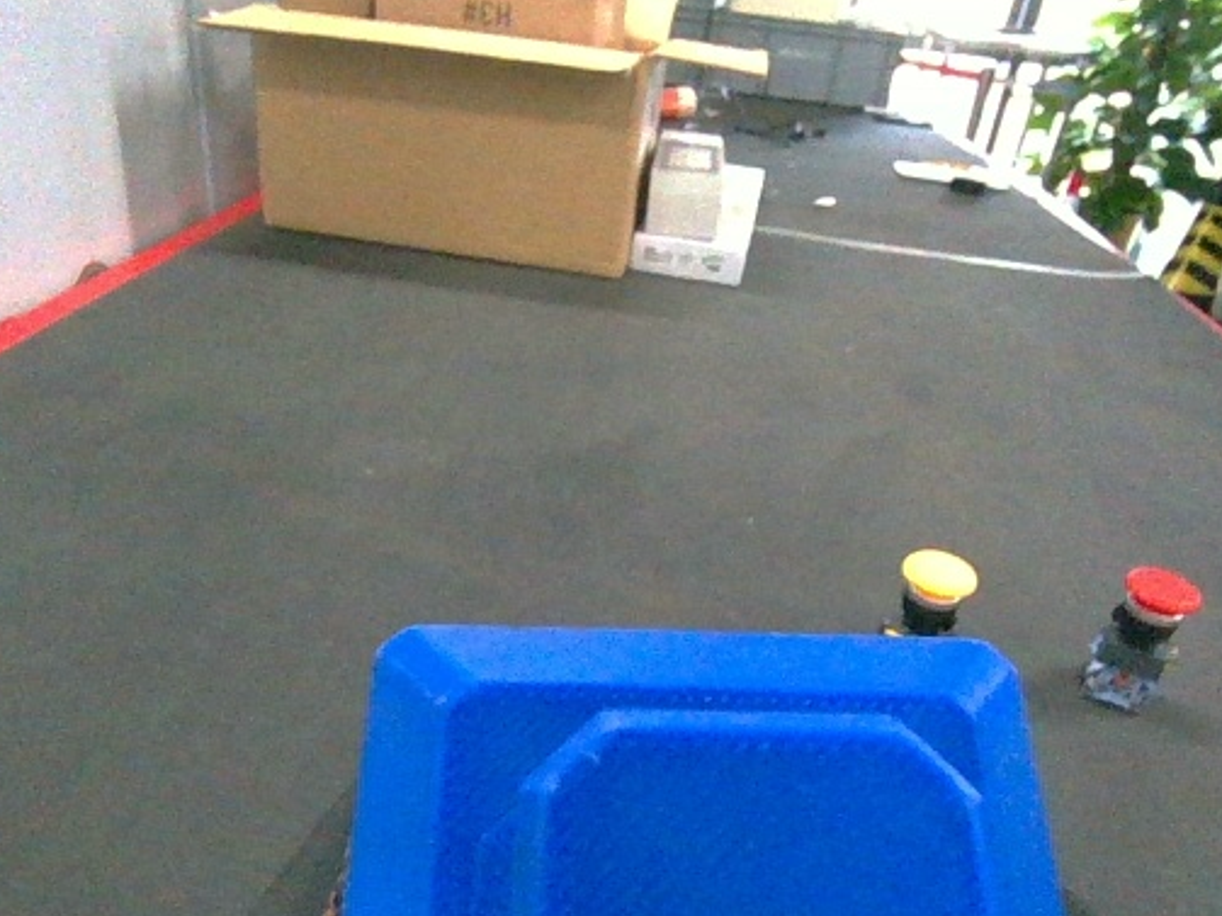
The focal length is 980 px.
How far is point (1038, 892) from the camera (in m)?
0.067
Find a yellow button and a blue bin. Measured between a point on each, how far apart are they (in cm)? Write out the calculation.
Yellow button: at (938, 574), depth: about 52.6 cm
Blue bin: at (679, 875), depth: about 6.3 cm
Gap in the image plane: about 19.2 cm
Depth gap = 52.6 - 6.3 = 46.3 cm
Distance = sqrt(gap in the image plane^2 + depth gap^2) = sqrt(19.2^2 + 46.3^2) = 50.1 cm
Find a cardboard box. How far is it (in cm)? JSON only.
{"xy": [688, 258], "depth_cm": 120.9}
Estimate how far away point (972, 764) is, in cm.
6.9
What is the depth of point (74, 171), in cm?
98.8
